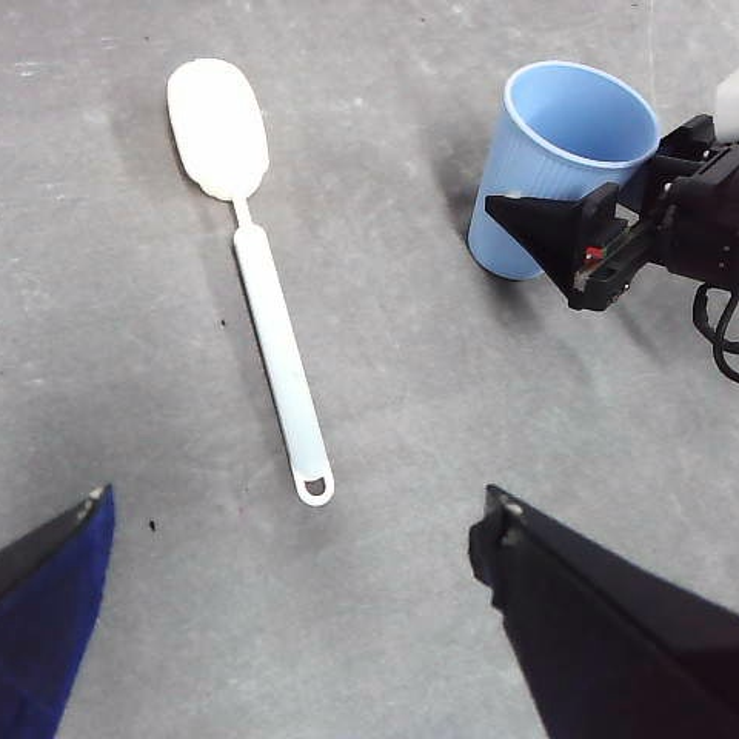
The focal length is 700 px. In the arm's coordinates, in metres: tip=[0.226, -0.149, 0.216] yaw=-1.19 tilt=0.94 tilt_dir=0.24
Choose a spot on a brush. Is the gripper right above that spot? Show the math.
Brush: pixel (273, 324)
Going straight down, the gripper lands at: (208, 687)
Error right in the image ≈ 0.021 m
Error up in the image ≈ 0.178 m
Image right, in the arm's axes = (cos(yaw), sin(yaw)) = (cos(-1.19), sin(-1.19)) = (0.372, -0.928)
Image up, in the arm's axes = (-sin(yaw), cos(yaw)) = (0.928, 0.372)
Move = error right · image right + error up · image up = 0.021 · (0.372, -0.928) + 0.178 · (0.928, 0.372) = (0.173, 0.047) m
Goal = tip + move = (0.226, -0.149) + (0.173, 0.047) = (0.399, -0.102) m
Distance to move = √(0.173² + 0.047²) = 0.179 m
Lined up (within 0.02 m)? 0.179 ≥ 0.02, so no
